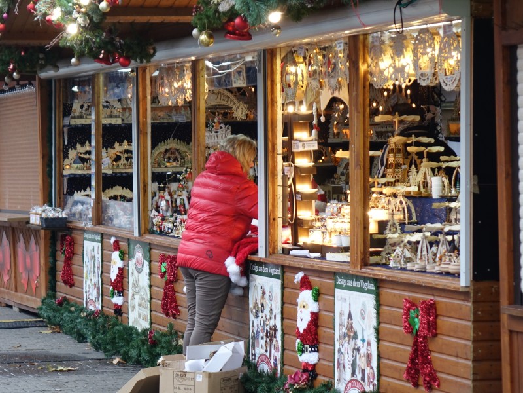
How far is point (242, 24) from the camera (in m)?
9.582
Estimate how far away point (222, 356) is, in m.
11.454
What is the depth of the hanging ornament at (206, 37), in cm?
1007.9
